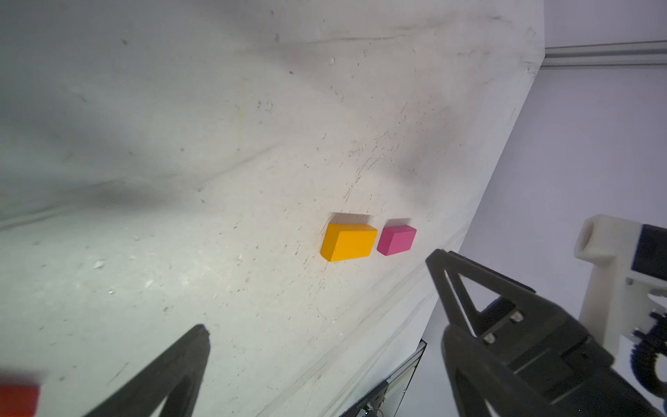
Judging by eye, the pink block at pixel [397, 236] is 10.9 in from the camera.
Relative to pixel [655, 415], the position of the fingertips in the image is higher.
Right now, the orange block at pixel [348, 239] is 4.7 in from the gripper tips.
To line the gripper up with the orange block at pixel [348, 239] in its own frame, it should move 0.7 in to the right and 1.3 in down.
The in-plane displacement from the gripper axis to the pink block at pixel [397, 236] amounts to 3.2 in to the right and 2.7 in down.
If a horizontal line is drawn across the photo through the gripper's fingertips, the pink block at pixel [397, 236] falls above it.
